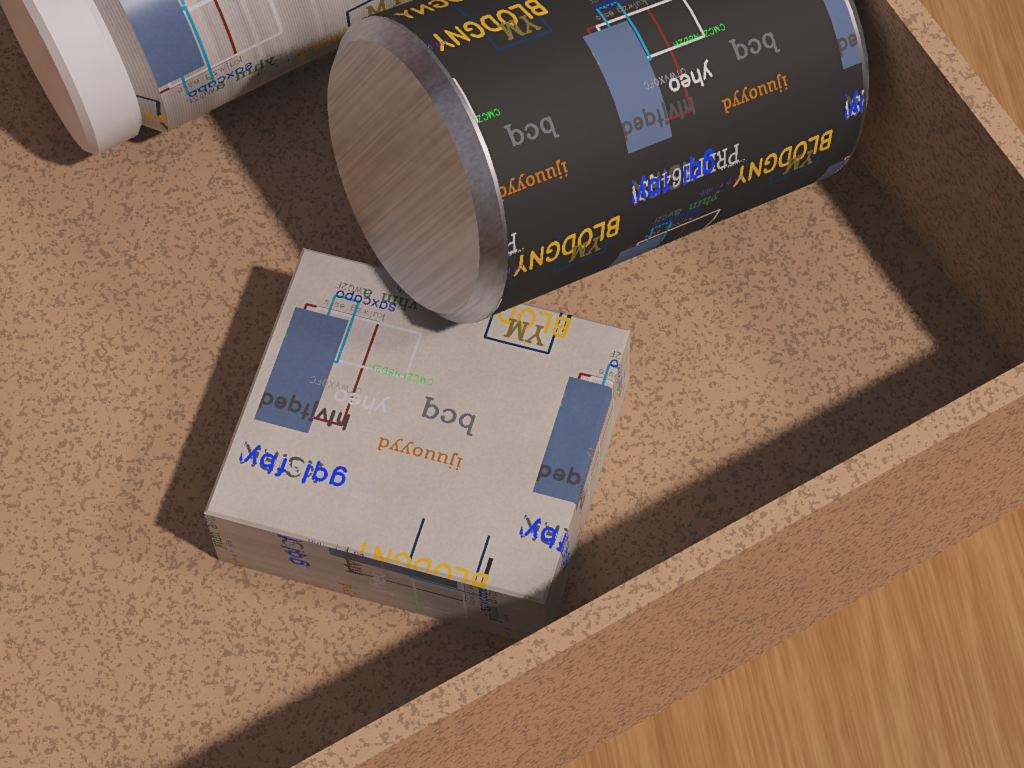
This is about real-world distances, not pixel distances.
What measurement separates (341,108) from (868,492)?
0.15 metres

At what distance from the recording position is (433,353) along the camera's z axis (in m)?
0.65

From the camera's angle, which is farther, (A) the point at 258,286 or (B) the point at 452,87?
(A) the point at 258,286

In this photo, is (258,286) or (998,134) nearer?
(998,134)

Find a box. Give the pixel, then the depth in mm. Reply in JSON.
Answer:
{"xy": [420, 449], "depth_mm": 639}

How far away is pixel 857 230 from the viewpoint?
0.69 metres

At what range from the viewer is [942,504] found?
0.63 meters

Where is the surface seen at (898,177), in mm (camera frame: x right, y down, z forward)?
(96, -51, 685)

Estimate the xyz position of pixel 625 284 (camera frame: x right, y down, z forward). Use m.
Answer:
(0.028, -0.025, 0.689)

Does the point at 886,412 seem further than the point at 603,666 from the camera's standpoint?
Yes

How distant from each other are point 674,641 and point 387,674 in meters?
0.08

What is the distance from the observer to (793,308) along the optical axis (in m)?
0.69

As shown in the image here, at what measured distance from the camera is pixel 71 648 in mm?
651

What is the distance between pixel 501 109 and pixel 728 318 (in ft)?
0.36

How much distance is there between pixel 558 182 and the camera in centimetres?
60.6

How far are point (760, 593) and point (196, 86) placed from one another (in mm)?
190

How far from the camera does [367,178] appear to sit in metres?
0.64

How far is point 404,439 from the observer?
0.64 meters
